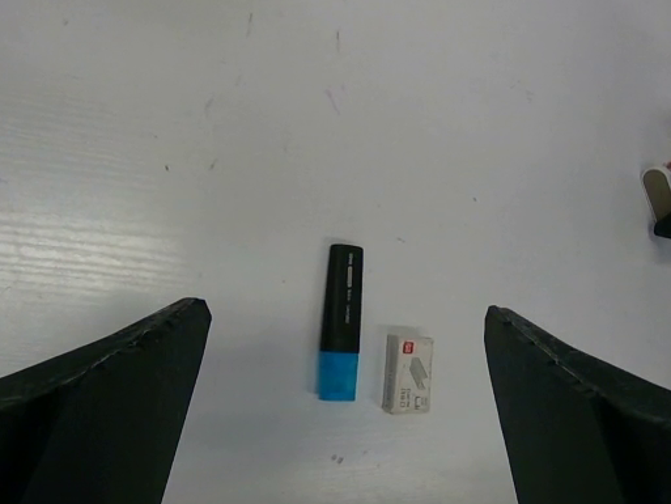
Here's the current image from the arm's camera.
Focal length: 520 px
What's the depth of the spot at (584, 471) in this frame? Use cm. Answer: 7.9cm.
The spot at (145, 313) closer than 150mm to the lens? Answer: No.
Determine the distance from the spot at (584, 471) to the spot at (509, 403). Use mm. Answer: 42mm.
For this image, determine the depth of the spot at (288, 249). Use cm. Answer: 34.9cm.
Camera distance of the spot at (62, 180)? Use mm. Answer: 301mm.
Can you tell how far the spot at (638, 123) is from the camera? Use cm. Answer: 49.6cm.
